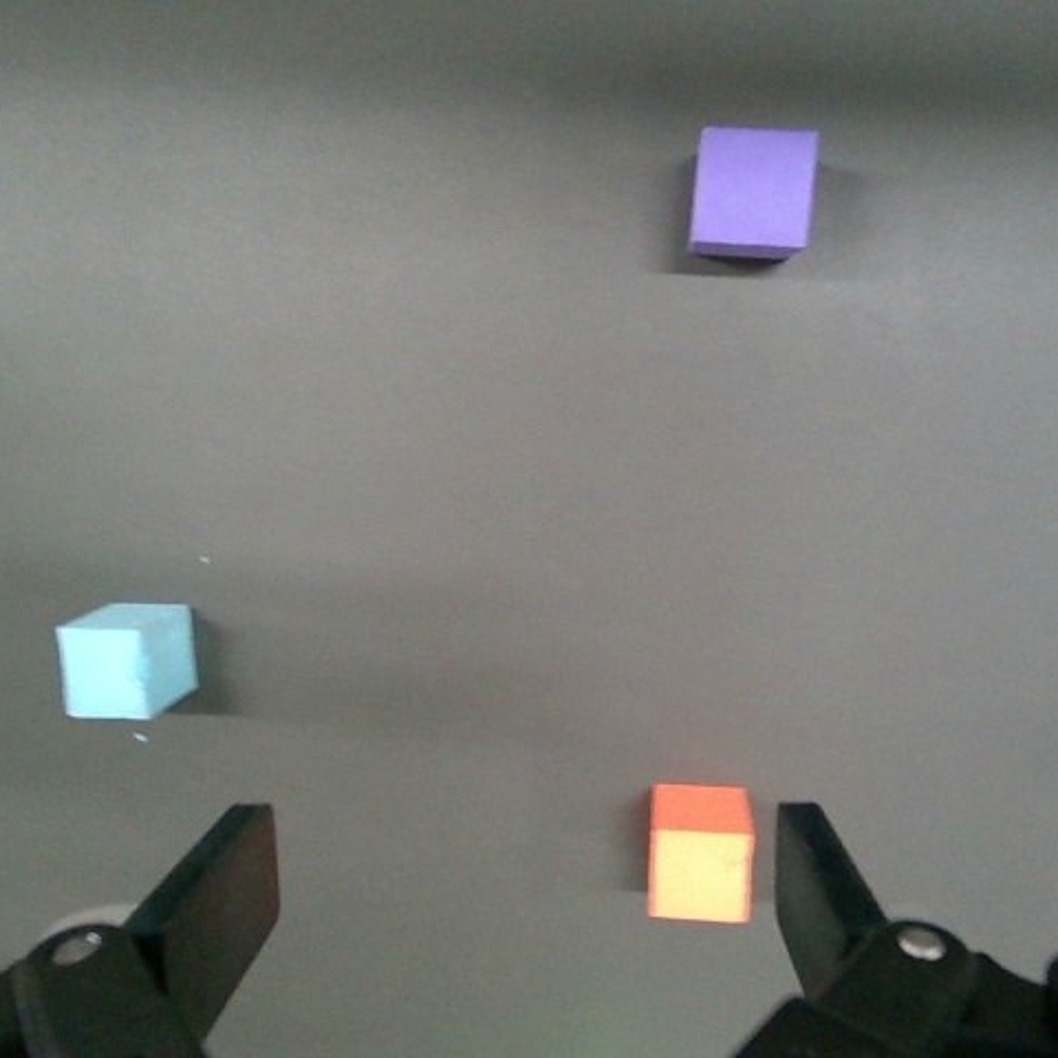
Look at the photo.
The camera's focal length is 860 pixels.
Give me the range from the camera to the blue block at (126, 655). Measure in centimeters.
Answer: The depth is 55.2 cm.
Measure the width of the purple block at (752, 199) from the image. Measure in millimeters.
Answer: 63 mm
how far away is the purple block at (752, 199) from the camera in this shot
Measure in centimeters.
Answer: Roughly 46.1 cm.
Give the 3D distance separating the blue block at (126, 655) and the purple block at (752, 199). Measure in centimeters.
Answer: Around 47.5 cm, point to point.
